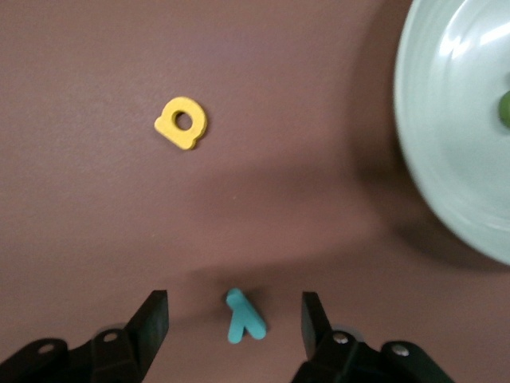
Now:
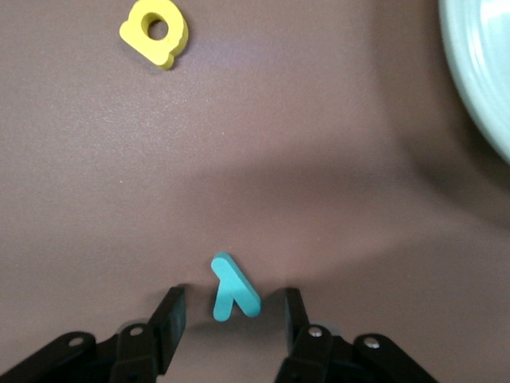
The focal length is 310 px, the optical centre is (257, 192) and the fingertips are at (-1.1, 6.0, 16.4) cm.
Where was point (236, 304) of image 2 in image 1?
[246, 330]
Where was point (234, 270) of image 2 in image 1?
[244, 303]
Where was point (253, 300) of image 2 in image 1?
[259, 326]
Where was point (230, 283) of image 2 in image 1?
[241, 313]
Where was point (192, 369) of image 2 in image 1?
out of view
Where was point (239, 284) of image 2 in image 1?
[248, 314]
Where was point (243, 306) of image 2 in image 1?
[252, 331]
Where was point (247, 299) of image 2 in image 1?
[255, 325]
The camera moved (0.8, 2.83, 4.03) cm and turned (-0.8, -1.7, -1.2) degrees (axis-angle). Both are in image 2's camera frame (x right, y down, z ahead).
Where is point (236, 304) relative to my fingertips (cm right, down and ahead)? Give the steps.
In image 1: (246, 330)
Lens distortion: small
With the camera's turn undone = (246, 330) rotated by (0.8, 1.7, 1.2) degrees = (252, 325)
Parallax in y = 325 − 304 = 21 px
Pixels from centre = 325 − 192 = 133 px
Depth = (focal length × move down − pixels from centre × move ahead) ÷ parallax = (310 × 2.83 − 133 × 4.03) ÷ 21 = (877.3 − 535.99) ÷ 21 = 341.31 ÷ 21 = 16.3 cm
Right of the camera = (x − centre x) × depth ÷ focal length = (236 − 257) × 16.3 ÷ 310 = -1.1 cm
Down from the camera = (y − centre y) × depth ÷ focal length = (304 − 192) × 16.3 ÷ 310 = 5.9 cm
From the fingertips = (right, down, depth) − fingertips = (-1.1, 5.9, 16.3) − (-1.1, 6.0, 16.4) = (0.0, -0.1, -0.1) cm
If I closed now, would that point be between the fingertips? yes
